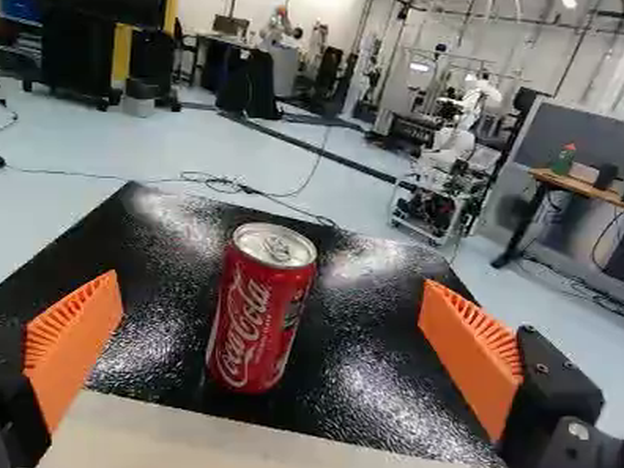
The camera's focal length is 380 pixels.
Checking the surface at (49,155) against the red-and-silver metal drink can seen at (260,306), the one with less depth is the red-and-silver metal drink can seen at (260,306).
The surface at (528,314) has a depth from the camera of 7.8 ft.
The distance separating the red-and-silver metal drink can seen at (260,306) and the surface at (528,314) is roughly 8.2 ft.
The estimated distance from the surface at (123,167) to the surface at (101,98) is 5.8 ft.
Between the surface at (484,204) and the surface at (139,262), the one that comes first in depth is the surface at (139,262).
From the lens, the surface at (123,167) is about 8.4 ft away.
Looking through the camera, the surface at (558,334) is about 7.4 ft away.
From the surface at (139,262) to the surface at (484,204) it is 11.3 ft.
